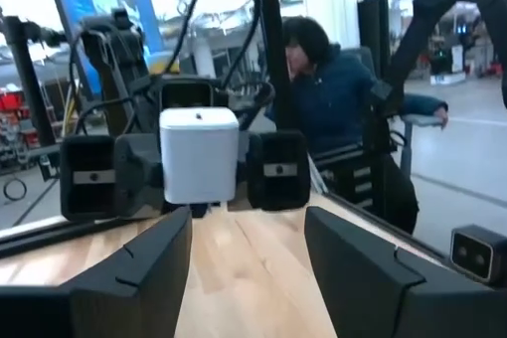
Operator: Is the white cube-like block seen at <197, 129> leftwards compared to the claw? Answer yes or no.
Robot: yes
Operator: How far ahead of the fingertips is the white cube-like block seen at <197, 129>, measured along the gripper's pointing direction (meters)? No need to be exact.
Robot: 0.05 meters
